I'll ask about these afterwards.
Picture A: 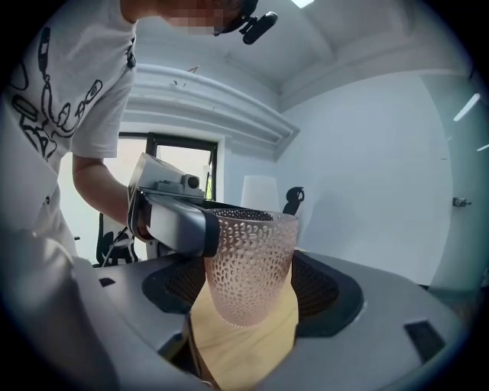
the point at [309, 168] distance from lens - 1.50m
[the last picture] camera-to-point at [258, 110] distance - 1.22m
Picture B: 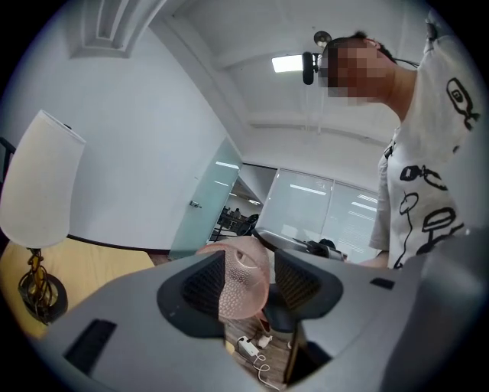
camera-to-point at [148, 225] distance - 1.24m
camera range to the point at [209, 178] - 2.01m
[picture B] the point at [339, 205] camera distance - 1.68m
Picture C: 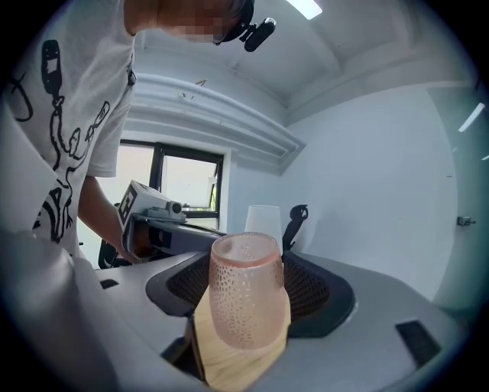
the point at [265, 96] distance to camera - 1.81m
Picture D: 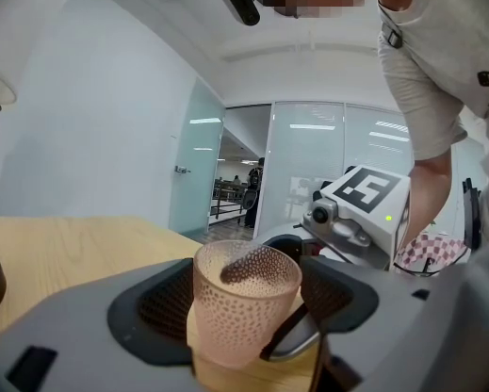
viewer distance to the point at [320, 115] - 1.76m
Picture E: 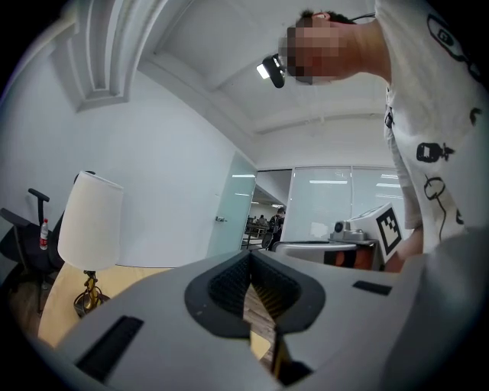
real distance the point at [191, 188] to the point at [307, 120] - 2.63m
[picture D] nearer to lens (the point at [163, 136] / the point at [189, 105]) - the point at [163, 136]
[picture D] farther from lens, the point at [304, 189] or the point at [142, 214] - the point at [304, 189]
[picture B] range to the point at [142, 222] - 1.16m
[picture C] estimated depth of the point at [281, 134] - 1.43m
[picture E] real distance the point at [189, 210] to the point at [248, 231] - 2.13m
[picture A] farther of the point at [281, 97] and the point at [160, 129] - the point at [281, 97]
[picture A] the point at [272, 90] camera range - 1.86m
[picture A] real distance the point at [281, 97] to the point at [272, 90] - 0.27m
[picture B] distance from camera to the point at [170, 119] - 1.15m
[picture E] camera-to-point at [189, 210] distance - 1.58m
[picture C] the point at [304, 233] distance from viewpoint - 1.54m
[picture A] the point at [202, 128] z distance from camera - 1.29m
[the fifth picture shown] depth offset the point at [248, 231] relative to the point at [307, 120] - 1.27m
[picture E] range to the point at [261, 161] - 2.78m
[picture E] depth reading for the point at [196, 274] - 0.07m
